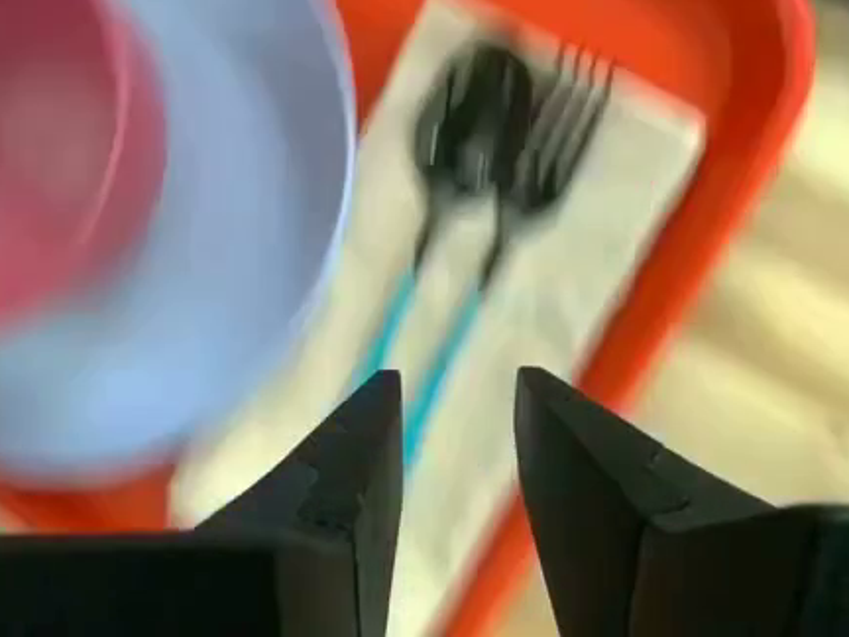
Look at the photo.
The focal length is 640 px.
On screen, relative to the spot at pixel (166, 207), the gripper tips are lower.
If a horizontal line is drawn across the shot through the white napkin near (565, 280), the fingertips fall below it.
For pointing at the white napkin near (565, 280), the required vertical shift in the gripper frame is down.
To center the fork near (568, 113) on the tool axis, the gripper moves 5.8 cm to the right and 3.2 cm up.
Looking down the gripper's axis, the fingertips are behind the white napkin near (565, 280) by 13.5 cm.
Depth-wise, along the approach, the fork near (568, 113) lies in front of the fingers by 15.6 cm.
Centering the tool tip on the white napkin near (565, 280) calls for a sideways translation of 5.7 cm to the right.
